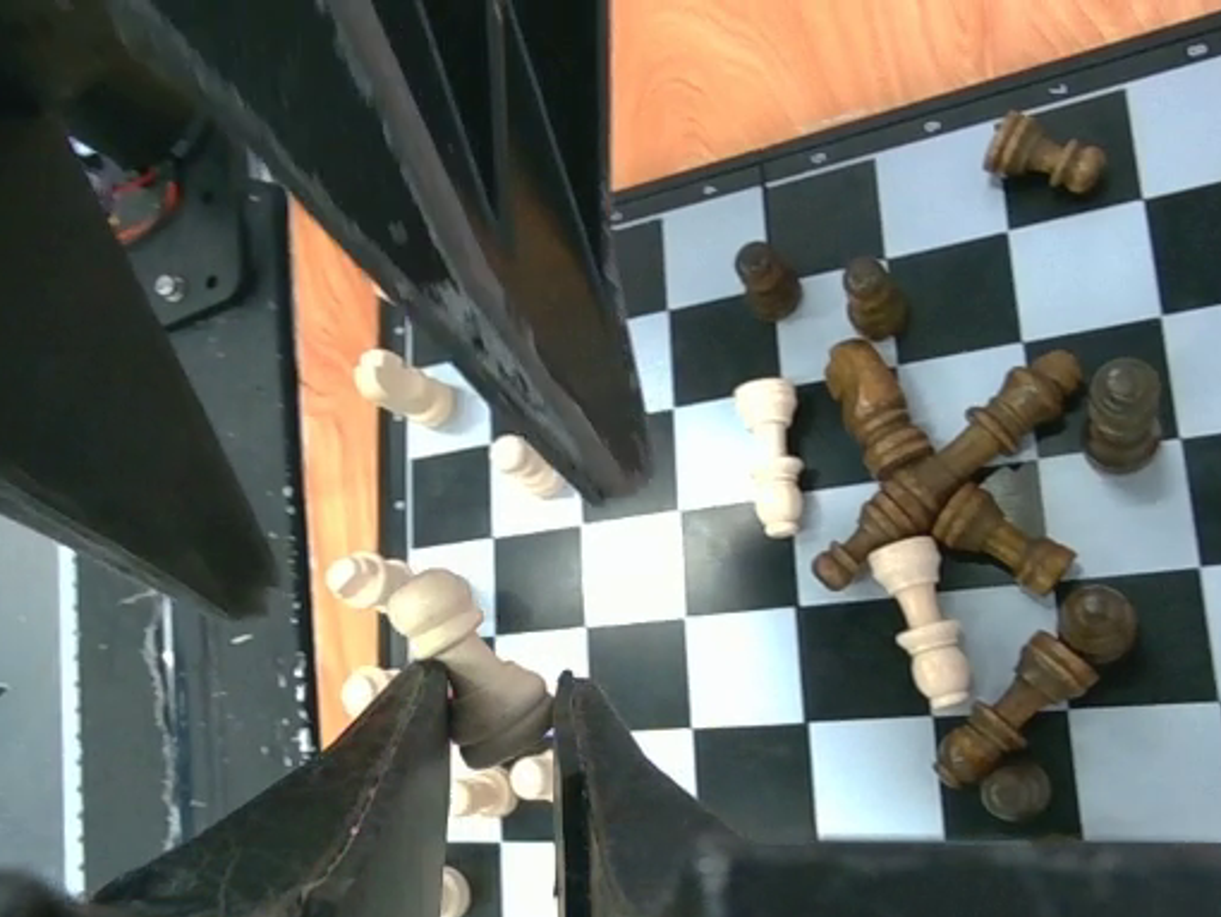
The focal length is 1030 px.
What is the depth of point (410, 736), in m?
0.113
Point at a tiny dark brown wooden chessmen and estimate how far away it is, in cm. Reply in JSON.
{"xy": [1021, 154], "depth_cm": 26.2}
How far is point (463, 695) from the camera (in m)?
0.136
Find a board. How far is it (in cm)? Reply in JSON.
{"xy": [1212, 269], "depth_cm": 24.8}
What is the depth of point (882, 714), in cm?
26.8
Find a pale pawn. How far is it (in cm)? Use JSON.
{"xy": [393, 384], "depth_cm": 32.2}
